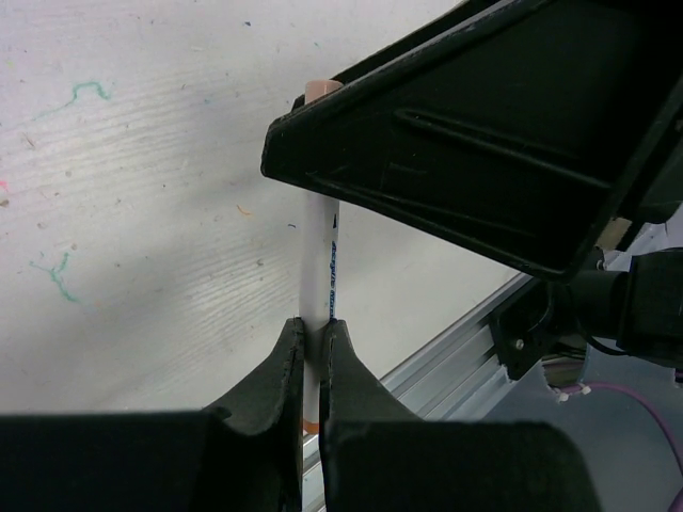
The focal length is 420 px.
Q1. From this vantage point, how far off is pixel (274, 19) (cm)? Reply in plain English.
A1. Pixel (274, 19) has a depth from the camera of 25.2cm.

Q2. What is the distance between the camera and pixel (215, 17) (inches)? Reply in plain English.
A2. The camera sees pixel (215, 17) at a depth of 9.1in.

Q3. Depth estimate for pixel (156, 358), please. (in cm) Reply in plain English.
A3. Measured from the camera, pixel (156, 358) is 21.6cm away.

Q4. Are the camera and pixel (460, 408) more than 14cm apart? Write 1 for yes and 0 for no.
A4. 1

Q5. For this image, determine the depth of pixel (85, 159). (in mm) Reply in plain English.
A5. From the lens, pixel (85, 159) is about 197mm away.

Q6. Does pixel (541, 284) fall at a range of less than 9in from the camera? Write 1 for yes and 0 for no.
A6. 0

